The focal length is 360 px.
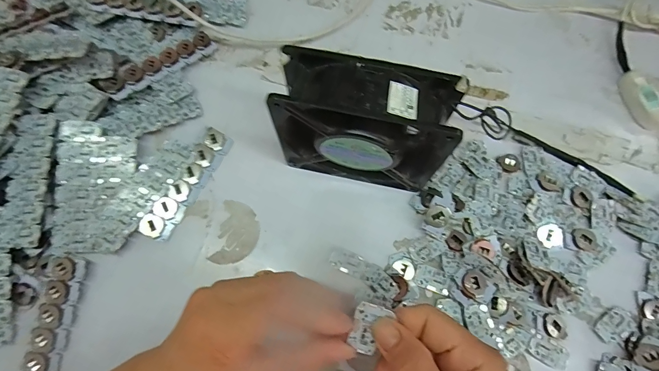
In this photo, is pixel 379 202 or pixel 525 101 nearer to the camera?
pixel 379 202

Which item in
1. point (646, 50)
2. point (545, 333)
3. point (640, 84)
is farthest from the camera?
point (646, 50)

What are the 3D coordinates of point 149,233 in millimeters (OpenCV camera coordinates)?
(-151, 40, 299)

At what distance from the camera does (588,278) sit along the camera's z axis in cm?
28.9

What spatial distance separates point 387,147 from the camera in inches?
9.52

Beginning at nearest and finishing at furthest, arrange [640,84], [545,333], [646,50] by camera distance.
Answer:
[545,333] < [640,84] < [646,50]

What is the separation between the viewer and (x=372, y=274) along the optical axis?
11.39 inches

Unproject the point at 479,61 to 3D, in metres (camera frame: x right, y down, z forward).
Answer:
(0.149, -0.123, 0.354)

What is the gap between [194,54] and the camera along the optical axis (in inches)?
13.76

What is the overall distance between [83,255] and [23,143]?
10.3 centimetres

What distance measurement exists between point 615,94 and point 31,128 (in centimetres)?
51.9

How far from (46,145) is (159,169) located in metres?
0.090

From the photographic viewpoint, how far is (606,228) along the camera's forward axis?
29.7cm

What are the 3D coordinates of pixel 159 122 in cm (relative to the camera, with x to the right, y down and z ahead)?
(-15.5, -5.7, 32.6)

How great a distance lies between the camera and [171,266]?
0.992ft

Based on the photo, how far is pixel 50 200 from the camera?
29.0 cm

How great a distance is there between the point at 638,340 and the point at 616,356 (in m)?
0.021

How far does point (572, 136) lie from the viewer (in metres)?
0.331

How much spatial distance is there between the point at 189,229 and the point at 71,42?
0.619ft

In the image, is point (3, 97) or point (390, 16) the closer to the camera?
point (3, 97)

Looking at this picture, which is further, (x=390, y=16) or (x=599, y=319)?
(x=390, y=16)

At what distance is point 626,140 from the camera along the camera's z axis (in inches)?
12.87

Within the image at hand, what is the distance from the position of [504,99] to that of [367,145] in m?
0.179
